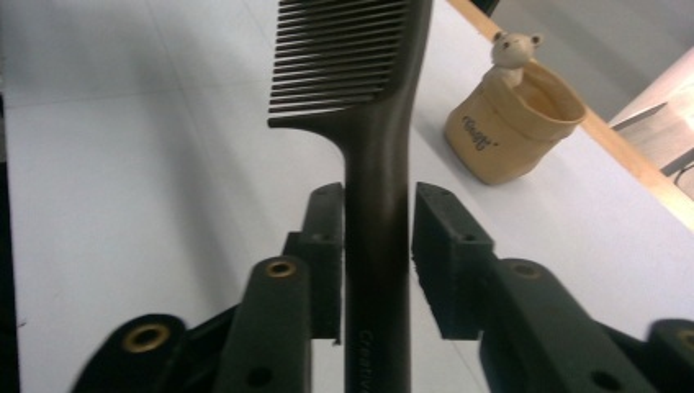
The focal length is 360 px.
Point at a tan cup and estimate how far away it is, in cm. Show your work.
Location: (509, 123)
Edges: (466, 165), (557, 75)
Size in pixels = sqrt((557 - 466)^2 + (165 - 75)^2) = 128 px
Real size: about 10.0 cm
Depth = focal length * real size / size in pixels = 360 * 10.0 / 128 = 28.1 cm
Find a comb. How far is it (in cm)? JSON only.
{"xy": [351, 43], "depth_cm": 9.2}
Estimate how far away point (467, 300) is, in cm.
7.3
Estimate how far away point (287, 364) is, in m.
0.05
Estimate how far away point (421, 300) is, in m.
0.23
